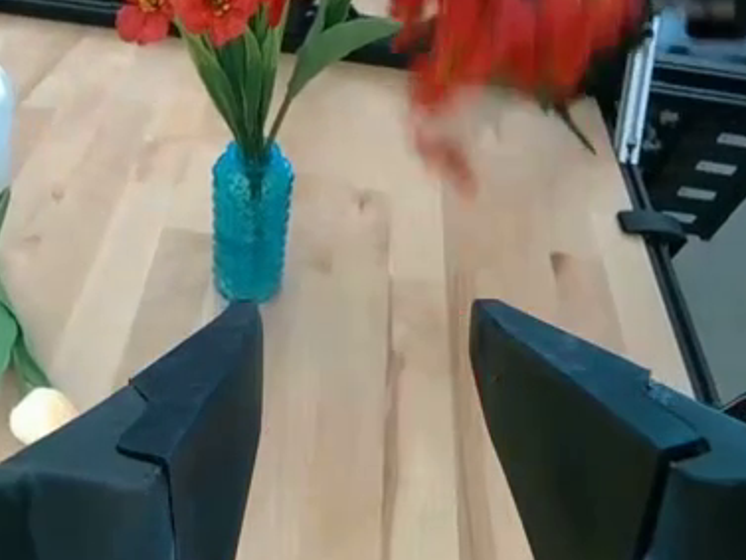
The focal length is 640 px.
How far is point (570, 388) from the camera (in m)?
0.07
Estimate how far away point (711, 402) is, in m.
0.48
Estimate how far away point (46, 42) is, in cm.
69.9
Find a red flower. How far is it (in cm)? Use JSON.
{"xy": [214, 0], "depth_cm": 25.1}
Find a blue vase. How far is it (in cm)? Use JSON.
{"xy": [250, 181], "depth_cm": 41.8}
